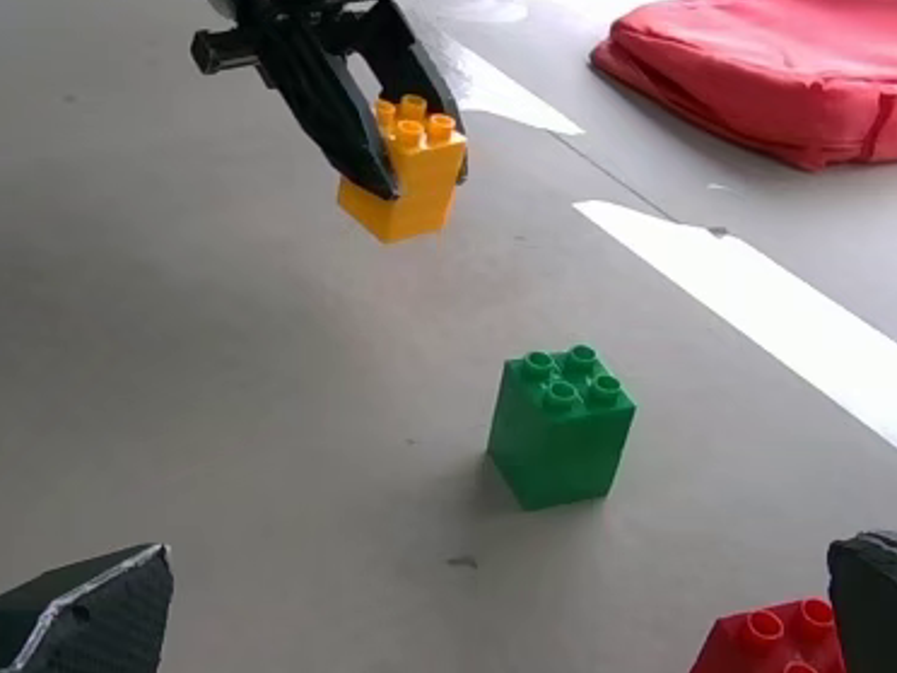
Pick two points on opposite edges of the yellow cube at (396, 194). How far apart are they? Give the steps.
Actual size ≈ 4.4 cm
Edges: (378, 238), (431, 113)
Size in pixels = √((431 − 378)² + (238 − 113)²) = 136 px
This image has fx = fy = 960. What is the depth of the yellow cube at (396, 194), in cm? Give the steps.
Distance from the camera = focal length × actual size ÷ size in pixels = 960 × 4.4 ÷ 136 = 31.1 cm
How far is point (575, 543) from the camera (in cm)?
28.8
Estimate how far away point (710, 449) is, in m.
0.327
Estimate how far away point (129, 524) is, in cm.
27.4
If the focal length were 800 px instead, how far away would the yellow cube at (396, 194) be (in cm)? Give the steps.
Distance from the camera = focal length × actual size ÷ size in pixels = 800 × 4.4 ÷ 136 = 25.9 cm
